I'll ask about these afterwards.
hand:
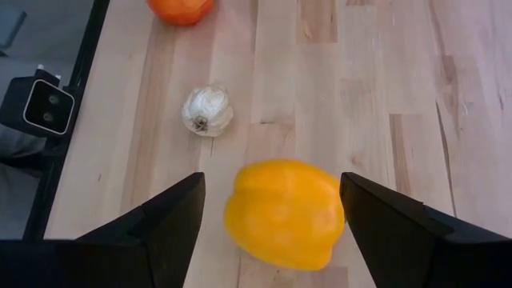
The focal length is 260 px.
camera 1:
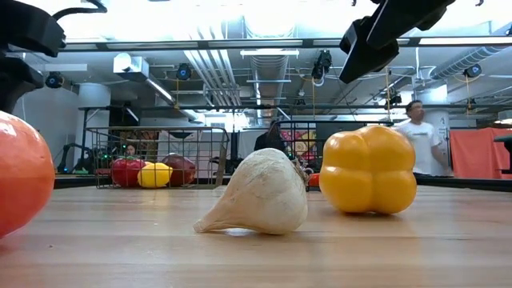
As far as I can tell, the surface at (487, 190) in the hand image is 216 mm from the camera.
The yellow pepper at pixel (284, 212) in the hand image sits 162 mm from the camera.
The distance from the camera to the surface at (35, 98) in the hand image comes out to 229 mm.
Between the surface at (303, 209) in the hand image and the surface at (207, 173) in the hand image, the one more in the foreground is the surface at (303, 209) in the hand image.
